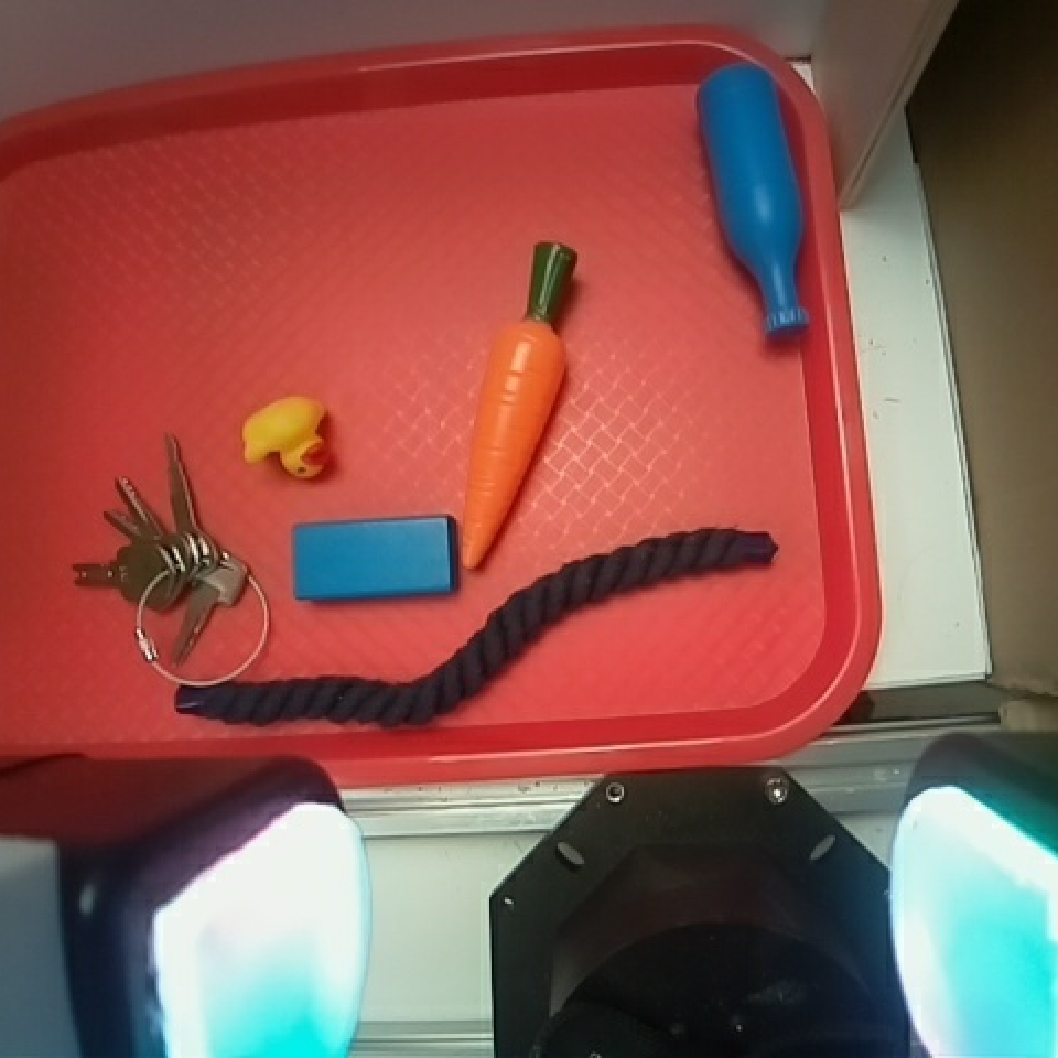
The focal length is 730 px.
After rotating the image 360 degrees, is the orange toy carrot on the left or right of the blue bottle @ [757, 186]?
left
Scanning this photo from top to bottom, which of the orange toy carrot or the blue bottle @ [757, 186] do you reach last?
the orange toy carrot
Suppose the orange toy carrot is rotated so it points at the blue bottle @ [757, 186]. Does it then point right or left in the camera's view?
right
